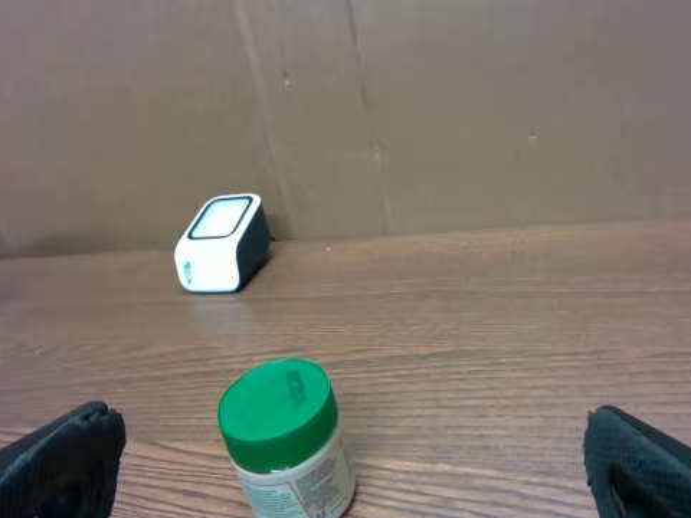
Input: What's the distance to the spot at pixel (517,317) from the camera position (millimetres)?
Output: I'd say 427 mm.
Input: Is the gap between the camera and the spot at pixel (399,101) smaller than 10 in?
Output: Nope
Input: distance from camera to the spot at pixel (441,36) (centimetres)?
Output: 52.8 cm or so.
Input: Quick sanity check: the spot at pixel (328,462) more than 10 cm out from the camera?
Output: Yep
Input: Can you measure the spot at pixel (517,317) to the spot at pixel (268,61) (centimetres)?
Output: My estimate is 43.6 cm.
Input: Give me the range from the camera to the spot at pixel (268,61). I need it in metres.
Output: I'd estimate 0.598 m.
